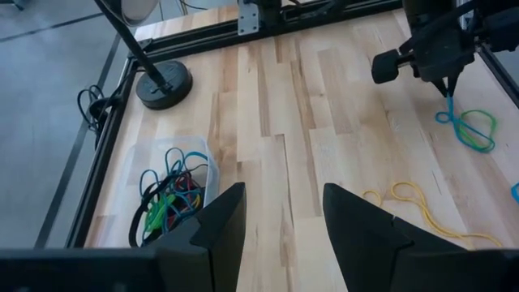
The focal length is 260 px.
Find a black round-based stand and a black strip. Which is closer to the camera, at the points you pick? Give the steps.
Black round-based stand: at (157, 100), depth ≈ 55.8 cm
Black strip: at (79, 19), depth ≈ 279.1 cm
Compare the depths: 55.8 < 279.1
Answer: black round-based stand
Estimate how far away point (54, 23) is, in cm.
286.1
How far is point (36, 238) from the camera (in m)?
1.53
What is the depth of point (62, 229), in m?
1.52
